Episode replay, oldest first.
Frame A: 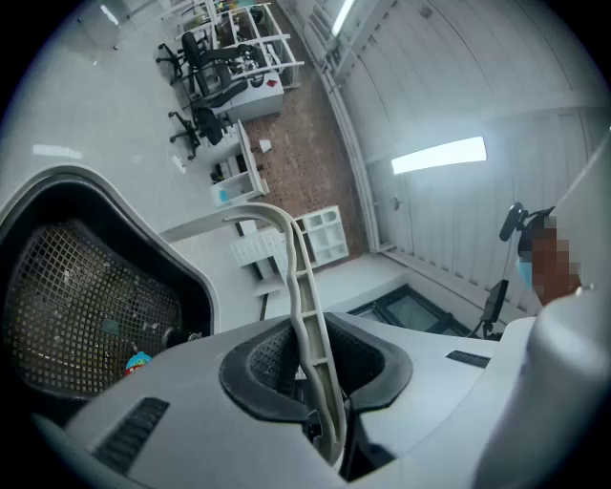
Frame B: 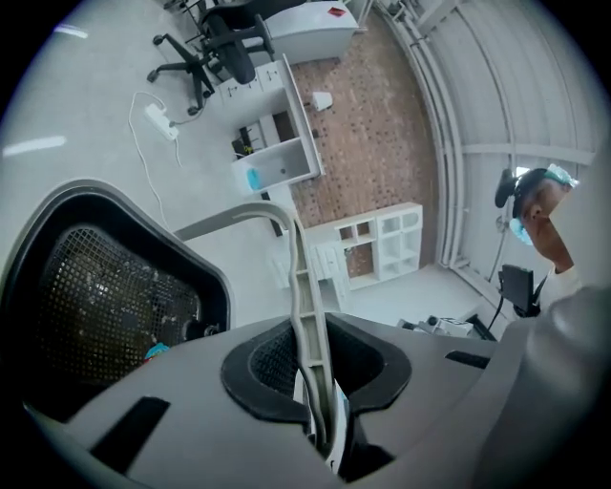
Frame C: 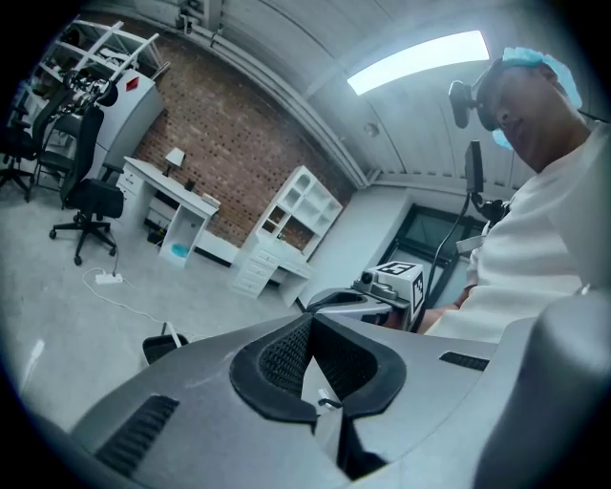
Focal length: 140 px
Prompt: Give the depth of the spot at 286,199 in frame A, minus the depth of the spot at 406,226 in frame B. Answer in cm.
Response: 98 centimetres

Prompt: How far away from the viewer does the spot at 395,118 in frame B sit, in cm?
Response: 126 centimetres

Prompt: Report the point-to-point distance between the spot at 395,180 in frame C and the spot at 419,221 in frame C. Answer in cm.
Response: 75 centimetres

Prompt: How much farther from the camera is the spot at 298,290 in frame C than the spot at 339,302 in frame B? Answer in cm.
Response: 59 centimetres

